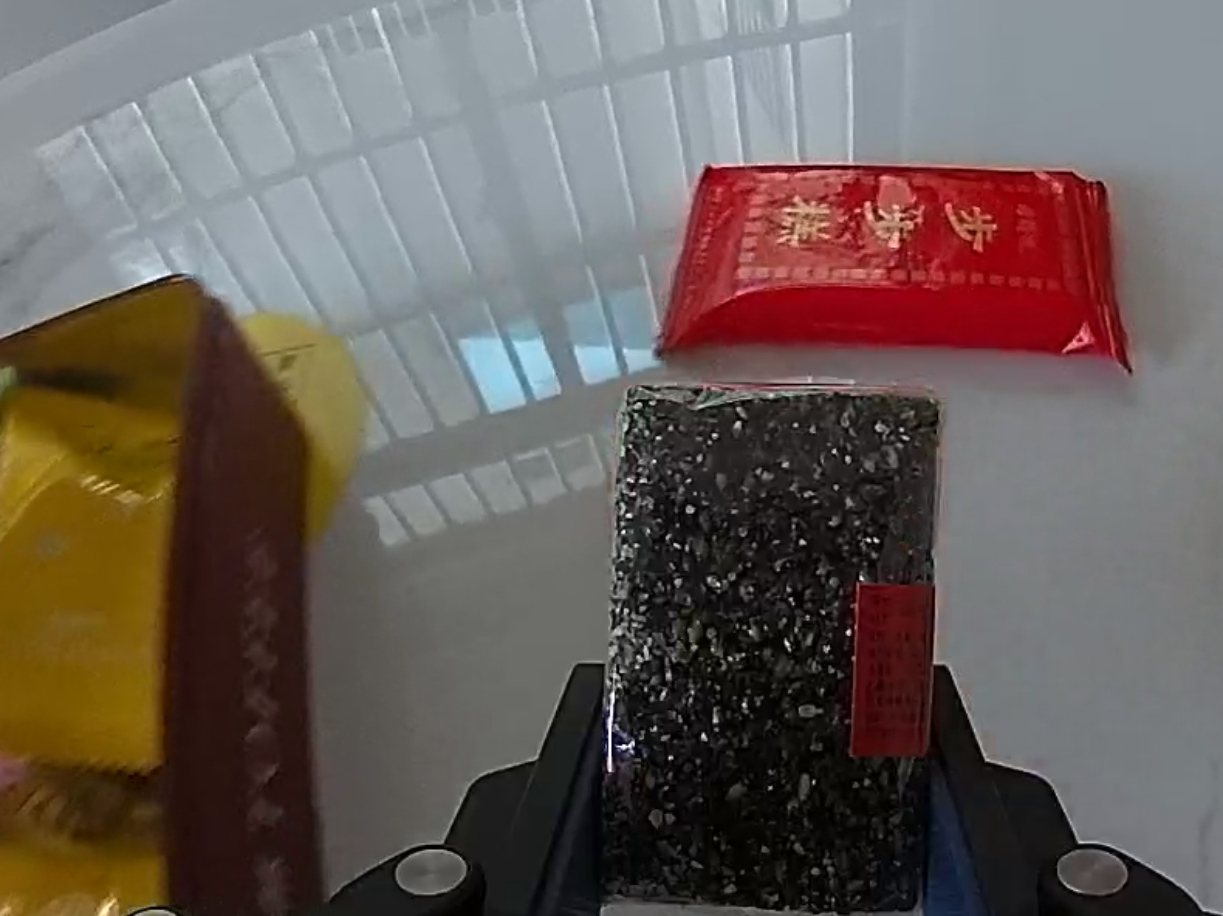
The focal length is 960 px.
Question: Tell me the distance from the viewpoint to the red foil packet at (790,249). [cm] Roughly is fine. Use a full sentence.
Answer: The distance from the camera to the red foil packet at (790,249) is 22 centimeters.

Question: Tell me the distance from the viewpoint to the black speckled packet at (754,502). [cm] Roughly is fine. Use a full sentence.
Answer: The distance from the camera to the black speckled packet at (754,502) is 10 centimeters.

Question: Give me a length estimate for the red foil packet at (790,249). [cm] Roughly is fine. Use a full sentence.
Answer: Taking its longest dimension, the red foil packet at (790,249) measures about 10 centimeters.

